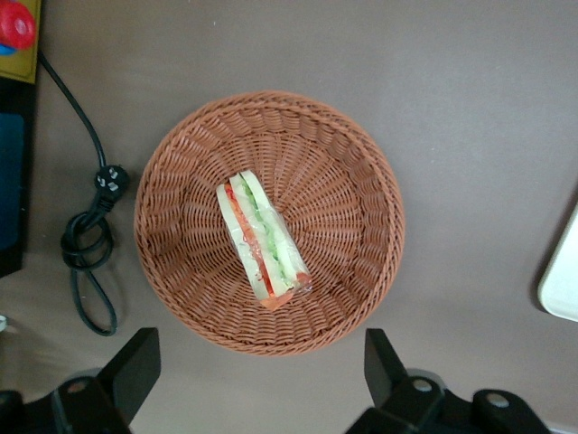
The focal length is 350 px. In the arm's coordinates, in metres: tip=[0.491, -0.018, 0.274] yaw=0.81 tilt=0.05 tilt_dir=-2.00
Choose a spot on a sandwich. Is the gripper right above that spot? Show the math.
Sandwich: pixel (263, 239)
Where the gripper would land: (285, 244)
Gap right in the image ~ -0.022 m
Gap up in the image ~ 0.004 m
Image right, in the arm's axes = (cos(yaw), sin(yaw)) = (cos(0.81), sin(0.81)) = (0.689, 0.724)
Image up, in the arm's axes = (-sin(yaw), cos(yaw)) = (-0.724, 0.689)
Move = gap right * image right + gap up * image up = -0.022 * (0.689, 0.724) + 0.004 * (-0.724, 0.689) = (-0.018, -0.013) m
Target = tip + move = (0.491, -0.018) + (-0.018, -0.013) = (0.473, -0.031) m
Length of the move = sqrt((-0.018)**2 + (-0.013)**2) = 0.022 m
Lined up (within 0.02 m)? 0.022 >= 0.02, so no
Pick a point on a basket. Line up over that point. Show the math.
Basket: pixel (352, 181)
Where the gripper would land: (285, 244)
Gap right in the image ~ 0.073 m
Gap up in the image ~ 0.053 m
Image right, in the arm's axes = (cos(yaw), sin(yaw)) = (cos(0.81), sin(0.81)) = (0.689, 0.724)
Image up, in the arm's axes = (-sin(yaw), cos(yaw)) = (-0.724, 0.689)
Move = gap right * image right + gap up * image up = 0.073 * (0.689, 0.724) + 0.053 * (-0.724, 0.689) = (0.012, 0.089) m
Target = tip + move = (0.491, -0.018) + (0.012, 0.089) = (0.503, 0.071) m
Length of the move = sqrt(0.012**2 + 0.089**2) = 0.090 m
Already lined up (within 0.02 m)? 0.090 >= 0.02, so no
